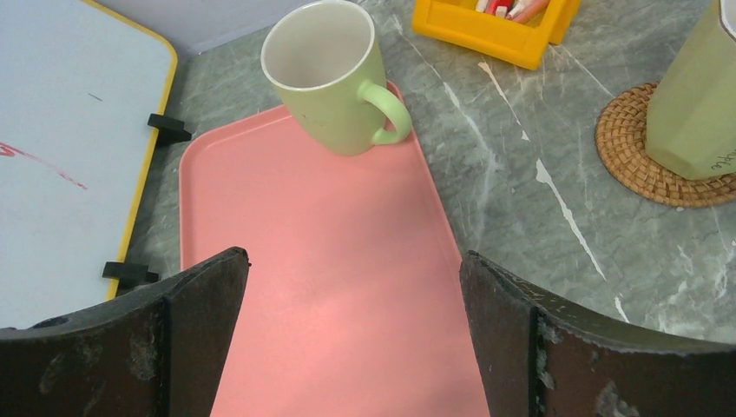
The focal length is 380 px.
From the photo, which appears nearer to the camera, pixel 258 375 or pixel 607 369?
pixel 607 369

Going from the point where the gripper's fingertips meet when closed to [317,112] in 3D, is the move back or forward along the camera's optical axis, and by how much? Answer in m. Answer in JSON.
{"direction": "forward", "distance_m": 0.110}

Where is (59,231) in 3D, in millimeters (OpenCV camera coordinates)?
(-245, 16, 294)

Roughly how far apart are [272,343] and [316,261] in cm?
7.0

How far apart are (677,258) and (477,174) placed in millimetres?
144

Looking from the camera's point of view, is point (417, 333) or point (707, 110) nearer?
point (707, 110)

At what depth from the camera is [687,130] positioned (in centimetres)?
21.7

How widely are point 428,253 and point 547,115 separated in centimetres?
15.3

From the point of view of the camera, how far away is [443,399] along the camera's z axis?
0.798 ft

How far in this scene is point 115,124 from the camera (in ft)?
1.136

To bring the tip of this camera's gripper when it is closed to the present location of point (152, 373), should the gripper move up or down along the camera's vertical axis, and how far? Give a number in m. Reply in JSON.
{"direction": "down", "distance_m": 0.020}

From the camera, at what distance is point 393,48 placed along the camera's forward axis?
37.5 cm

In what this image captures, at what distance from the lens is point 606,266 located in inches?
10.03

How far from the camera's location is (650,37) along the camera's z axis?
0.316 meters

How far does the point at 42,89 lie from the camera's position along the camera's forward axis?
31.6cm

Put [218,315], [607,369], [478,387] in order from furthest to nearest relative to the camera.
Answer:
[478,387]
[218,315]
[607,369]

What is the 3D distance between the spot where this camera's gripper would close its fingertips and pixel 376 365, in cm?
14.4

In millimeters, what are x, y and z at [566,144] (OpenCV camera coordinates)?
(158, -53, 296)

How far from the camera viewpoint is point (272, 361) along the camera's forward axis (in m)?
0.278

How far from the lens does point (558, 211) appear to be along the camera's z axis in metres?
0.276

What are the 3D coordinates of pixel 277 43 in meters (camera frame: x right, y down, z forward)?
(-0.065, -0.121, 0.270)

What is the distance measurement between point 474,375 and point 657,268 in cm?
14.2

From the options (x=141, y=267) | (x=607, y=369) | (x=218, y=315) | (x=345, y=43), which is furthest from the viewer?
(x=141, y=267)

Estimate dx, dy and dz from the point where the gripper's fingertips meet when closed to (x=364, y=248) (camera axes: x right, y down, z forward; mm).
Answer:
(4, 12, 146)

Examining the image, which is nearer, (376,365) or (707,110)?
(707,110)

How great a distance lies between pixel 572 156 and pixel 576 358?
265mm

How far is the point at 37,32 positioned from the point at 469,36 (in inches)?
14.84
